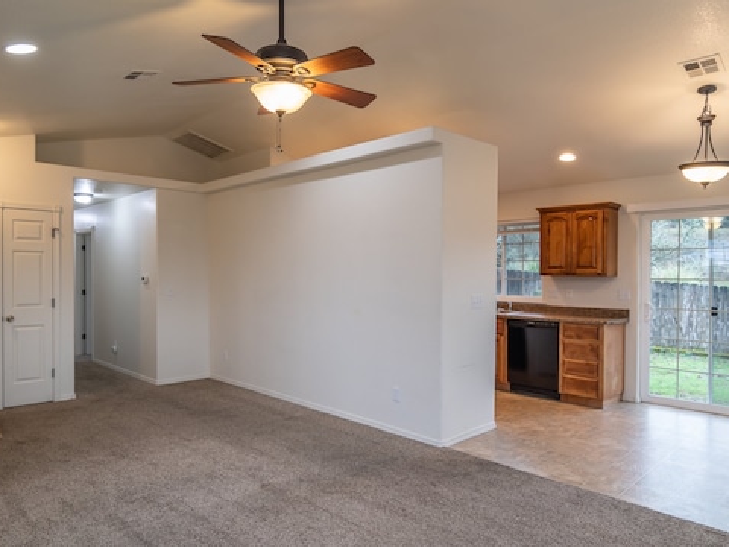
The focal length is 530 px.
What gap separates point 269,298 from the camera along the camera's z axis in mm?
5892

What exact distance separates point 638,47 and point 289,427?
3966mm

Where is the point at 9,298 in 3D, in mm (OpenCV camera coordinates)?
(-3587, 253, 5246)

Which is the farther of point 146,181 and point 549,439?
point 146,181

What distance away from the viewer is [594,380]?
222 inches

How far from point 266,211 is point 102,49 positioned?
2.77 metres

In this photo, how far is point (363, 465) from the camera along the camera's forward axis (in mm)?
3826

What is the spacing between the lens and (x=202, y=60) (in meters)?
3.81

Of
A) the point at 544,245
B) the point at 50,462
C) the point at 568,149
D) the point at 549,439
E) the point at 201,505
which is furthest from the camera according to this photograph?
the point at 544,245

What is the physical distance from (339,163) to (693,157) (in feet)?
11.1

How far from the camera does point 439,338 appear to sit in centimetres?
431

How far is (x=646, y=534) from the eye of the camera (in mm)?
2904

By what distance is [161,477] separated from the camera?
3.54 m

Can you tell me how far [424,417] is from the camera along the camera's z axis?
4.41 meters

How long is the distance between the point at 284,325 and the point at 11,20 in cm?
372

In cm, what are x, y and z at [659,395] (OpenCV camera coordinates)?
(320, 133, 594)

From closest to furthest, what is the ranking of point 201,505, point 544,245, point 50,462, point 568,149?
point 201,505
point 50,462
point 568,149
point 544,245

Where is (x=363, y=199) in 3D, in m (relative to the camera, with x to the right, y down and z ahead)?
(-0.01, -0.67, 4.86)

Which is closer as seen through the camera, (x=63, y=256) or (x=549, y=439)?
(x=549, y=439)

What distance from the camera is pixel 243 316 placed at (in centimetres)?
628

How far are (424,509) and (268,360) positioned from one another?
3.17 m

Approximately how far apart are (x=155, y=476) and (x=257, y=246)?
3011mm

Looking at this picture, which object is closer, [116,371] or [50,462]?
[50,462]
